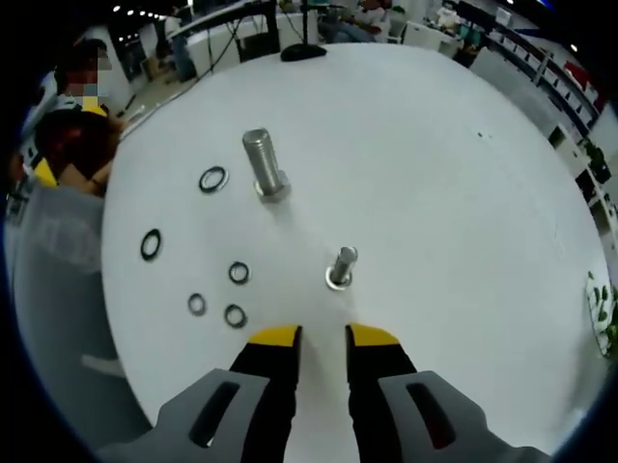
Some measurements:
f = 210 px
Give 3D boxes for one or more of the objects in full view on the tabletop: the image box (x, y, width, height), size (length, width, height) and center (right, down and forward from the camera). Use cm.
silver metal bolt: [242, 128, 42, 69], [2.0, 1.5, 6.7], [-3.3, -4.8, 15.3] cm

